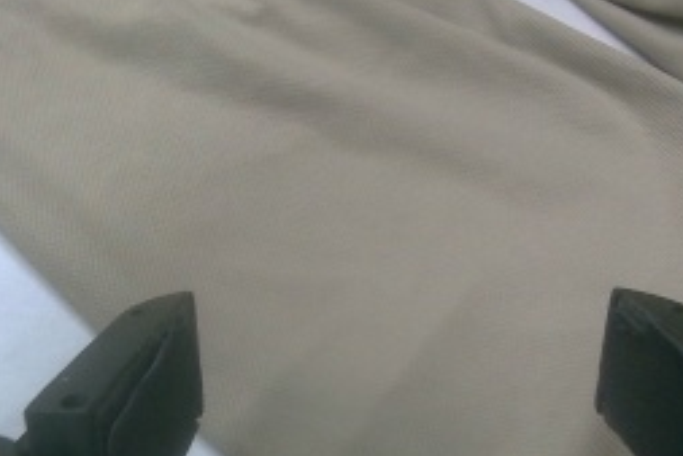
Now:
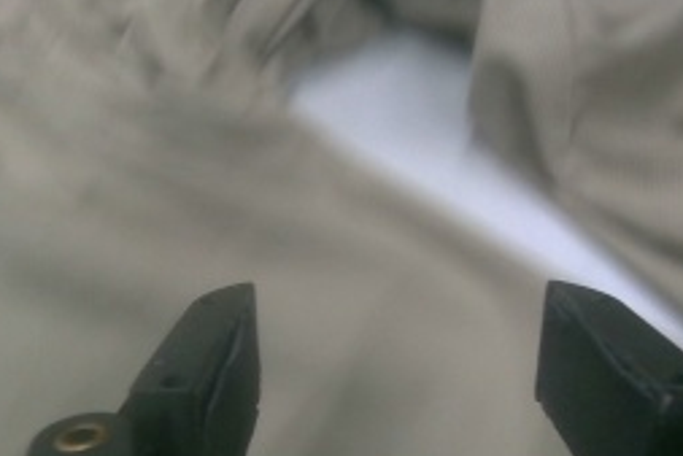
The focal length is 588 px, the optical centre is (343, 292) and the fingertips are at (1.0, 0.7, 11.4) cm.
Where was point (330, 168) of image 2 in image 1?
[488, 4]
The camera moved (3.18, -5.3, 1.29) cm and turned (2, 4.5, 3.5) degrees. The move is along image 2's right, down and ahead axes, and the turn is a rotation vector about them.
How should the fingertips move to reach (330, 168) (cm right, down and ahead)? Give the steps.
Match in image 1: (488, 4)
Lens distortion: small
With the camera's turn undone = (488, 4) rotated by (-2, -4.5, -3.5) degrees = (421, 26)
Parallax in y = 26 - 168 = -142 px
Pixels from centre = 26 - 292 = -266 px
Depth = (focal length * move down - pixels from centre * move ahead) / parallax = (588 * (-5.3) - (-266) * 1.29) / (-142) = (-3116.4 - (-343.14)) / (-142) = -2773.26 / (-142) = 19.5 cm
Right of the camera = (x - centre x) * depth / focal length = (330 - 343) * 19.5 / 588 = -0.4 cm
Down from the camera = (y - centre y) * depth / focal length = (168 - 292) * 19.5 / 588 = -4.1 cm
From the fingertips = (right, down, depth) - fingertips = (-0.4, -4.1, 19.5) - (1.0, 0.7, 11.4) = (-1.4, -4.8, 8.1) cm
If I closed now, would that point be between the fingertips? no
